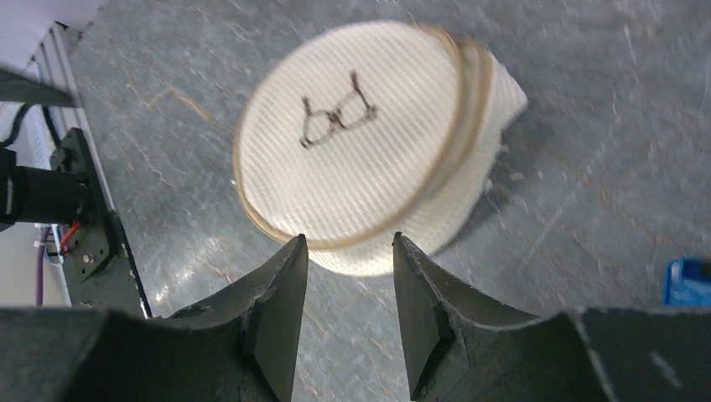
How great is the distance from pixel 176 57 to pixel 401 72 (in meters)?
0.303

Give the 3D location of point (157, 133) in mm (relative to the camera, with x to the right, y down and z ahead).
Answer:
(-218, -76, 399)

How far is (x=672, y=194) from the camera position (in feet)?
0.609

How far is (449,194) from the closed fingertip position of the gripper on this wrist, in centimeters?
7.7

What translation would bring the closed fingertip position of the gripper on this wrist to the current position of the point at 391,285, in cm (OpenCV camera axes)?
(2.8, 4.1, 10.2)

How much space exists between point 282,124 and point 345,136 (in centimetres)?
5.3

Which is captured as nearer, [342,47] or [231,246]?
[342,47]

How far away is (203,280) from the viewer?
33.8 centimetres

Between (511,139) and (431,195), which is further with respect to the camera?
(511,139)

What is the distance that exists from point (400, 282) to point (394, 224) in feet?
0.295

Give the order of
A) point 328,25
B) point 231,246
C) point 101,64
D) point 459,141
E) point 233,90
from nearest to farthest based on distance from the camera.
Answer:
point 459,141, point 328,25, point 231,246, point 233,90, point 101,64

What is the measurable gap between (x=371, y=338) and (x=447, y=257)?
79 mm

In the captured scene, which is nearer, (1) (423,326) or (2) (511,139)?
(1) (423,326)

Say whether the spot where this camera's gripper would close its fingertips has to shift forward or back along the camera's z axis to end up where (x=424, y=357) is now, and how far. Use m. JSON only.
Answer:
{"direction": "back", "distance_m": 0.072}

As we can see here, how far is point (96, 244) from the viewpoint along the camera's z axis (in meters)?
0.410

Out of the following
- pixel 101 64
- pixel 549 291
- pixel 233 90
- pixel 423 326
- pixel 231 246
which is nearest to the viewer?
pixel 423 326

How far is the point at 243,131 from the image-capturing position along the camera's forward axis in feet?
0.858

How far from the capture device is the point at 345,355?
26.1 cm

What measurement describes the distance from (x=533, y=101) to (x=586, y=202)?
0.223 ft

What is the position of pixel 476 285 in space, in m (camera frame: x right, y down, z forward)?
(0.077, 0.052, 0.225)

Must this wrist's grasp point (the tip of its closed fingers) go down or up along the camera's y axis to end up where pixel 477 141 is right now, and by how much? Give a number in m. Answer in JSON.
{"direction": "up", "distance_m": 0.047}

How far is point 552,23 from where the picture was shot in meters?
0.222

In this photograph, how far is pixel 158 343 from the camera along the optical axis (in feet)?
0.130

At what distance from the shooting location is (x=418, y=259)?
0.113 m

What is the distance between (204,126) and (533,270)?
31.9cm

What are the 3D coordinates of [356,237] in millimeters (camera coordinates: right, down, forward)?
(2, 19, 198)

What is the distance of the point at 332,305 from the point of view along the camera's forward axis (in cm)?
27.1
